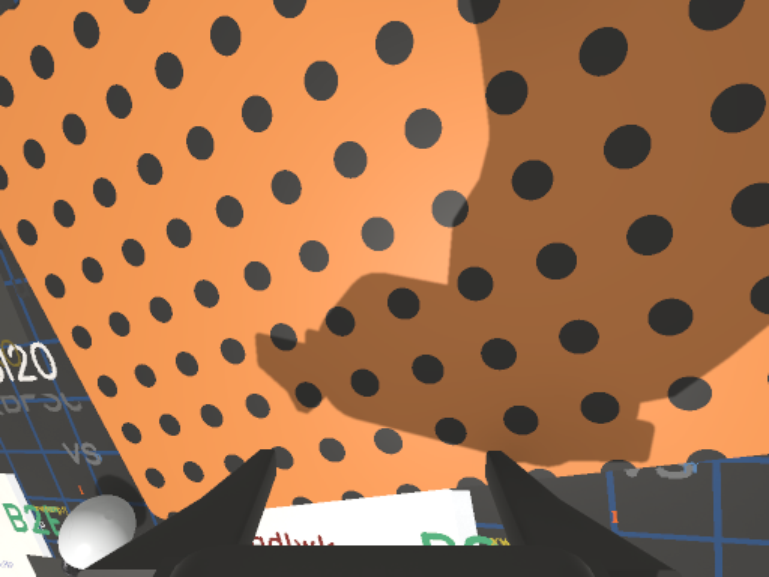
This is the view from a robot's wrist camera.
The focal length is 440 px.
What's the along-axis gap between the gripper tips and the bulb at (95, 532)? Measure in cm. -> approximately 3.7 centimetres
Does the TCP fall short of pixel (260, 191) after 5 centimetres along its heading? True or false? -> false
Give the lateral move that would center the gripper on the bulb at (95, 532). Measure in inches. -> left 4.9 inches
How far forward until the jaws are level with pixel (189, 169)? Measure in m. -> approximately 0.031 metres
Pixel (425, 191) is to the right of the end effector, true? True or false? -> true
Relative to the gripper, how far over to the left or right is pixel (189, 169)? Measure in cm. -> left 6.5 centimetres
